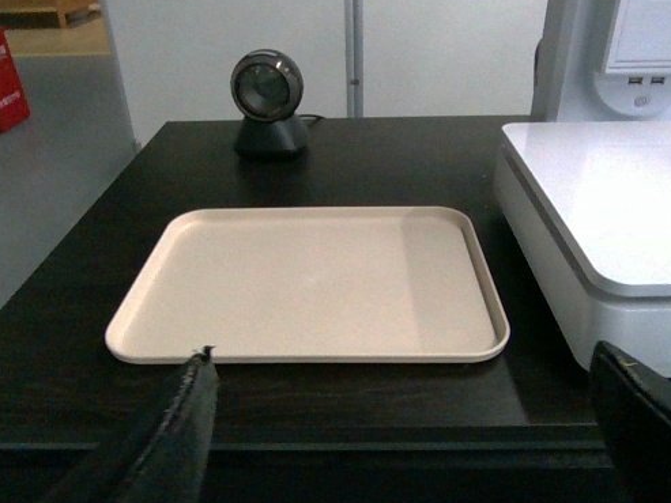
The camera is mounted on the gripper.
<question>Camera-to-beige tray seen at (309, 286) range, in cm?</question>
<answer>About 48.5cm</answer>
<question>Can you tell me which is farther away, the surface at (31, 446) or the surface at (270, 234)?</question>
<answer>The surface at (270, 234)</answer>
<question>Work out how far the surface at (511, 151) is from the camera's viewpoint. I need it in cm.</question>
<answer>About 51.5cm</answer>
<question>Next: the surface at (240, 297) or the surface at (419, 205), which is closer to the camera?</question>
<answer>The surface at (240, 297)</answer>
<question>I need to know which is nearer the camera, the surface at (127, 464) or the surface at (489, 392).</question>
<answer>The surface at (127, 464)</answer>
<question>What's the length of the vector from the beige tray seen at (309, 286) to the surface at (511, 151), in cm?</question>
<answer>About 23.0cm</answer>
